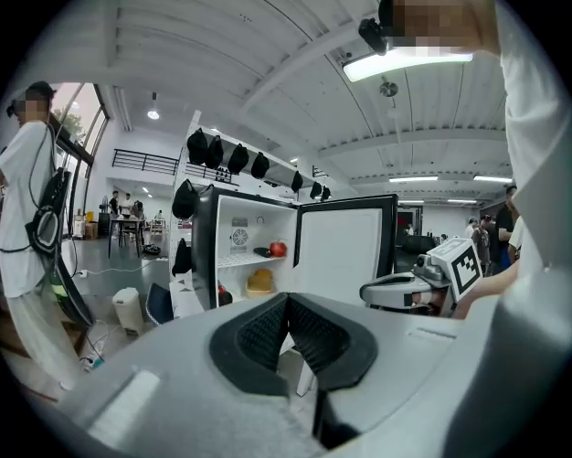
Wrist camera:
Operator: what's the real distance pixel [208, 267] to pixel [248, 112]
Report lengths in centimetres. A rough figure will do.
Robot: 221 centimetres or so.
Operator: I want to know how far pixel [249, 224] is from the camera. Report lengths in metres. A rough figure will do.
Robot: I'd estimate 0.72 metres.
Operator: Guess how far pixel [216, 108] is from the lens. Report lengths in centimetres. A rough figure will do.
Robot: 141 centimetres.
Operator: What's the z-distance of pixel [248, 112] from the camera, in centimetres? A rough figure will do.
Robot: I'd say 162 centimetres.
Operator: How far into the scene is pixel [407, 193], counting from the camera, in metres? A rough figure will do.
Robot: Approximately 3.90 metres.
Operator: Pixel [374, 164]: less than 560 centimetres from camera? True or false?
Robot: true
